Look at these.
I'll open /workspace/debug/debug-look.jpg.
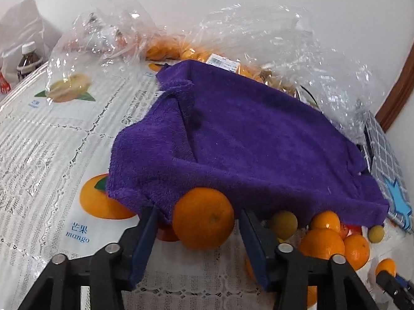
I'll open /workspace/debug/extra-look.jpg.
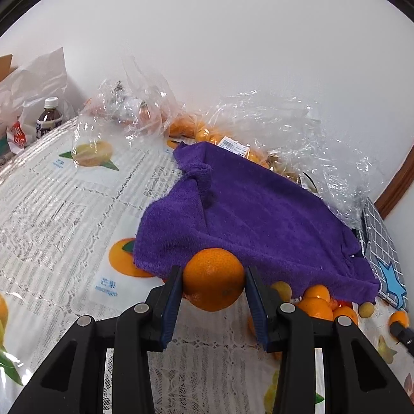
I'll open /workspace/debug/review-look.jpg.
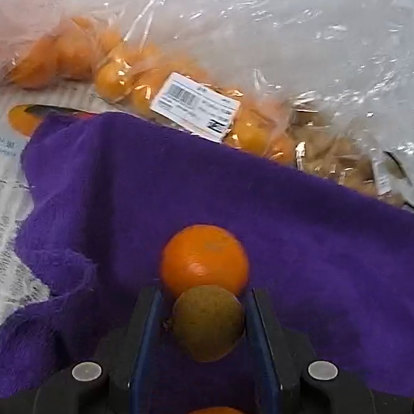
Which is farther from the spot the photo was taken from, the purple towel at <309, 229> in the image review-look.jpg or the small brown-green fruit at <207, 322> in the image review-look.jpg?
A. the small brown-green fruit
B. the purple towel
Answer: B
